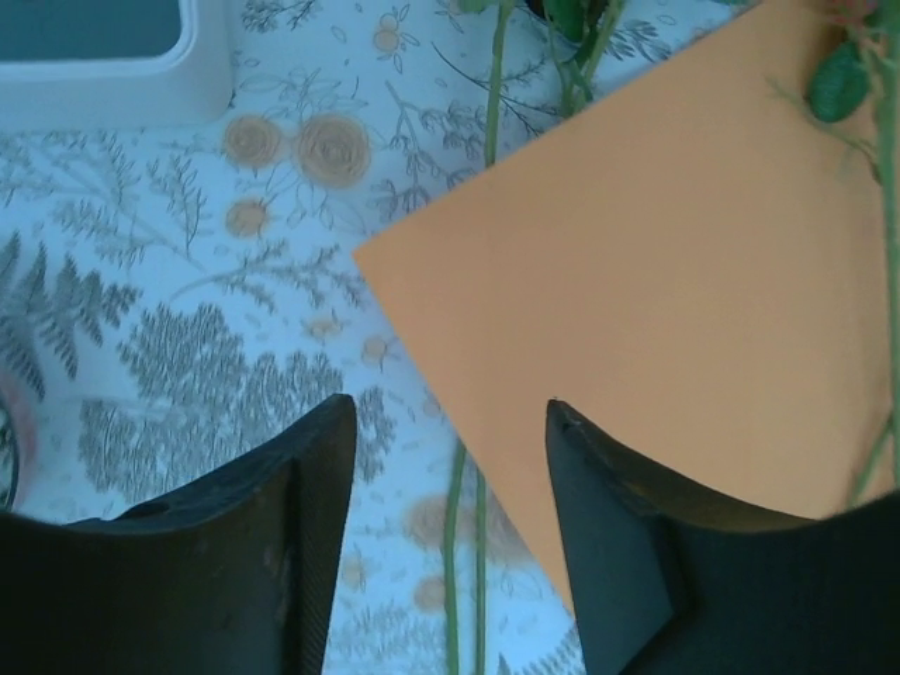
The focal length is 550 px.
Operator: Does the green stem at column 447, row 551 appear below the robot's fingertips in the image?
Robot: yes
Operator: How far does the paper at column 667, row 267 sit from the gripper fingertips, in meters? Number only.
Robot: 0.210
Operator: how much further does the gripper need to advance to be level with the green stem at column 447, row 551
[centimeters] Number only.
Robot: 2.1
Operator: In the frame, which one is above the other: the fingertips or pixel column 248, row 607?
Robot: the fingertips
